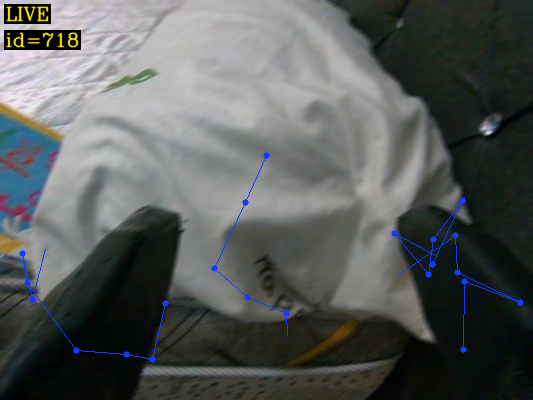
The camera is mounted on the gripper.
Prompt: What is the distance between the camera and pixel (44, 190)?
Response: Approx. 25.4 centimetres.

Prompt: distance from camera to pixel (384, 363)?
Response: Approx. 32.5 centimetres.

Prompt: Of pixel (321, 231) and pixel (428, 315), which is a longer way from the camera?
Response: Pixel (321, 231).

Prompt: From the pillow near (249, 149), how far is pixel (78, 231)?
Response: Approx. 13.9 centimetres.

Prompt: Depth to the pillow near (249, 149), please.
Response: Approx. 22.7 centimetres.

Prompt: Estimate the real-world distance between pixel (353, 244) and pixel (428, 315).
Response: Approx. 15.0 centimetres.

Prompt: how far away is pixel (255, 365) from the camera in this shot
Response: Approx. 30.3 centimetres.

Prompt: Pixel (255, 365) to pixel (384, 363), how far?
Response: Approx. 12.6 centimetres.

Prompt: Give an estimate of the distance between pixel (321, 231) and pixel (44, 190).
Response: Approx. 20.7 centimetres.

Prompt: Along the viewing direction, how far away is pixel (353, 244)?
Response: Approx. 23.7 centimetres.

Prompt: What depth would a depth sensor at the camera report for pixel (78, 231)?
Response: Approx. 24.5 centimetres.

